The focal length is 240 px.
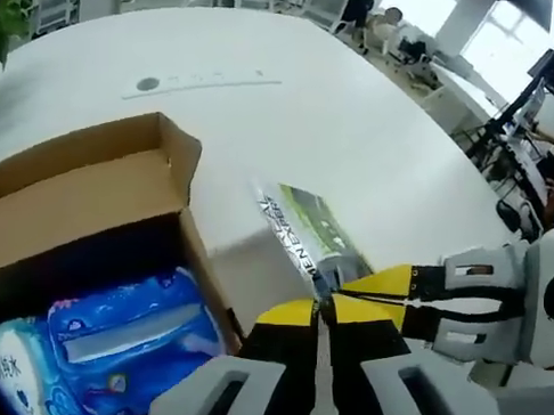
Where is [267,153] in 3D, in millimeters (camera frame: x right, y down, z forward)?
(-13, -68, 303)

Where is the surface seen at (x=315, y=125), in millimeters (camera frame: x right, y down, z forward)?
(58, -128, 364)

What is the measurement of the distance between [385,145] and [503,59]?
15.136 feet

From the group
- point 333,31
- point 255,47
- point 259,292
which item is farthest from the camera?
point 333,31

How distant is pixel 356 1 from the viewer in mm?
2044

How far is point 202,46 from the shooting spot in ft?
1.427

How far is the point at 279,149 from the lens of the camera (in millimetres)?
312

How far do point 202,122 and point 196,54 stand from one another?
0.234 metres

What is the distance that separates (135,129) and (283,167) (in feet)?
0.605

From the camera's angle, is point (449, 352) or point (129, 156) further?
point (129, 156)

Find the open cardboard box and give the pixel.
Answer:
(79, 190)

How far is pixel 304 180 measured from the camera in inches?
11.59

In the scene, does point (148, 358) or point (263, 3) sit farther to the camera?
point (263, 3)

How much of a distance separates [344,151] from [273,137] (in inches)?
4.40

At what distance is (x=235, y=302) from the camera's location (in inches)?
7.77

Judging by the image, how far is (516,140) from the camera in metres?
0.516

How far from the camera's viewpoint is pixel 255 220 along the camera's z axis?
0.807ft

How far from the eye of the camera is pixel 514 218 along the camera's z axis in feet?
1.259
